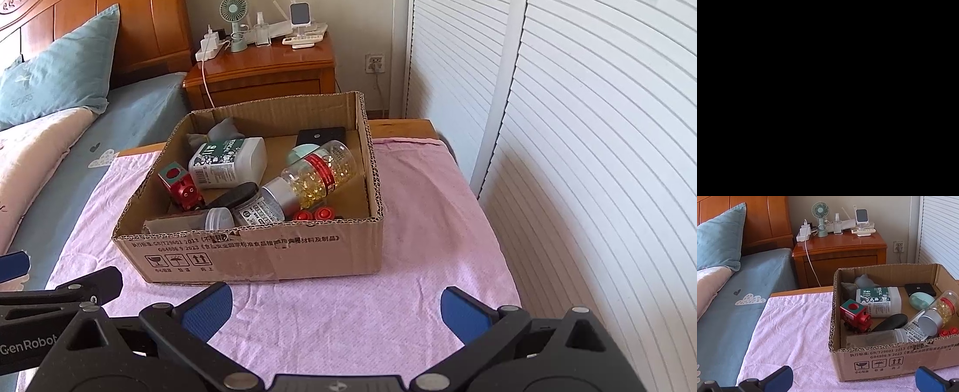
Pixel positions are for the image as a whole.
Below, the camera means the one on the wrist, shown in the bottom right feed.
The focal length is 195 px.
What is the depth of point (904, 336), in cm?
27.6
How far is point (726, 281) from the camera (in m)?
0.76
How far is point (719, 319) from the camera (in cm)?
56.4
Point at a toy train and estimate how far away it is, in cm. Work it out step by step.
Pixel: (856, 316)
Edges: (844, 303), (869, 329)
Size in the image = sqrt((869 - 844)**2 + (329 - 303)**2) = 36 px
True size ~ 6.1 cm
Depth = focal length * true size / size in the image = 195 * 6.1 / 36 = 33.0 cm
